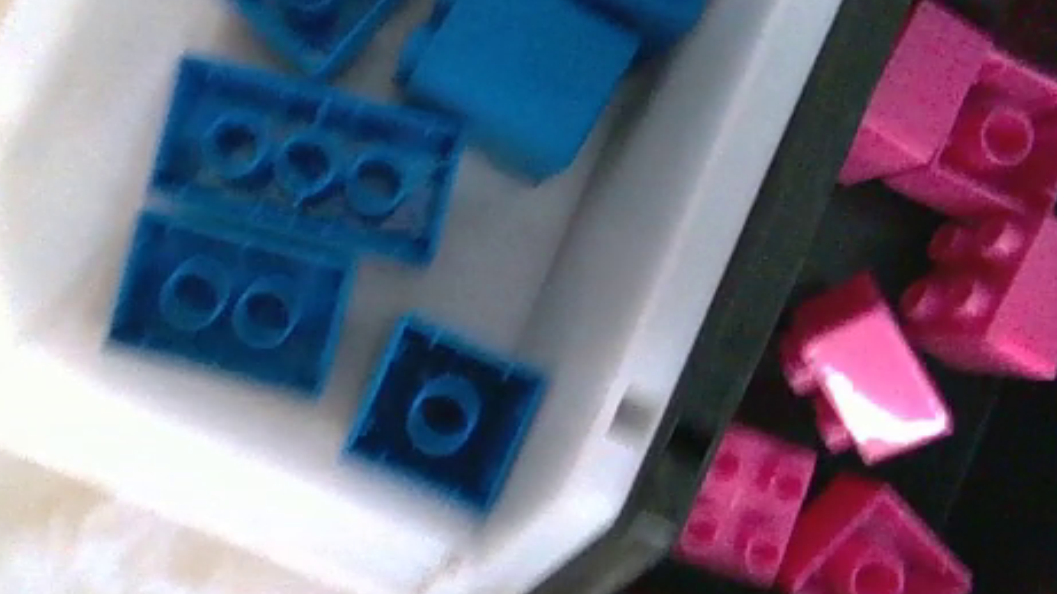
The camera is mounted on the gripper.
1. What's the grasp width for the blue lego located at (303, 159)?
32mm
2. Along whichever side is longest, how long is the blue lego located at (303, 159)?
62mm
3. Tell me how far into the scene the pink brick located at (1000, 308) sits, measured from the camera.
199mm
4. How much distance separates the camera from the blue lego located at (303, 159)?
199mm
